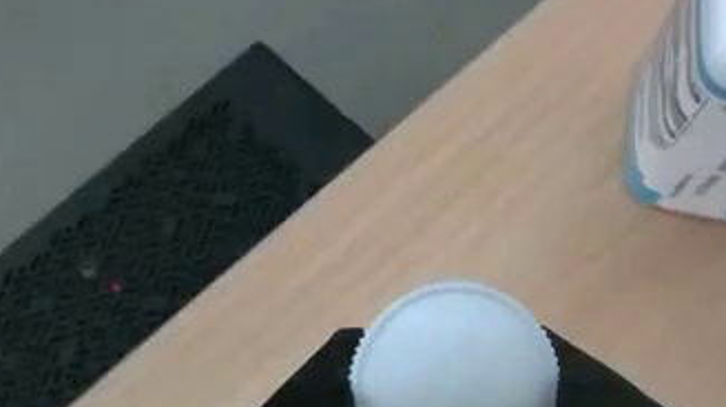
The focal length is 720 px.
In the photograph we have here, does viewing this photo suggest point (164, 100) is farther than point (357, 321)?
Yes

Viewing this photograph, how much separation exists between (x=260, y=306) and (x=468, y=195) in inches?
2.35

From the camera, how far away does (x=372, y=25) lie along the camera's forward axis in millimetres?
1331

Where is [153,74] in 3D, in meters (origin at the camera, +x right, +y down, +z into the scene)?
(-0.379, -0.234, 1.310)

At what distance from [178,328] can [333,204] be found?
0.05m

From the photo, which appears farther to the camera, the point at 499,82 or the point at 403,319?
the point at 499,82

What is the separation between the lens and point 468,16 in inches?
52.43

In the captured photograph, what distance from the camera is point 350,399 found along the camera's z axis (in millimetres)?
81

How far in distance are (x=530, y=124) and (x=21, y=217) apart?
3.944 ft

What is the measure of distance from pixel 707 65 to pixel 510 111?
63 mm

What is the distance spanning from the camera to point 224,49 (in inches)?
52.09

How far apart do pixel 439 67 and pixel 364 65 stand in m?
0.14

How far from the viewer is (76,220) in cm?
66.1

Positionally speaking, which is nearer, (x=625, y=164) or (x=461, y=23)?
(x=625, y=164)

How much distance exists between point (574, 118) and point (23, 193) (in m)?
1.22

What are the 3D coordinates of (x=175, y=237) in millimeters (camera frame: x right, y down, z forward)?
(-169, 31, 648)

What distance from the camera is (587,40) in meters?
0.20

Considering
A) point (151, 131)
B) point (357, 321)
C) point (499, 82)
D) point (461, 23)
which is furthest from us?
point (461, 23)

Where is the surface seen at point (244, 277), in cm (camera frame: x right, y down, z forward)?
(-3.0, 1.9, 17.9)

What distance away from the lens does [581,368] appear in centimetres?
8.9

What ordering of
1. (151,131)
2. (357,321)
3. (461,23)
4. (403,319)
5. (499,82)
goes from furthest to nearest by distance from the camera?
(461,23) → (151,131) → (499,82) → (357,321) → (403,319)

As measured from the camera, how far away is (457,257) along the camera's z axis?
178 millimetres

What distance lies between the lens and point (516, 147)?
0.19 meters
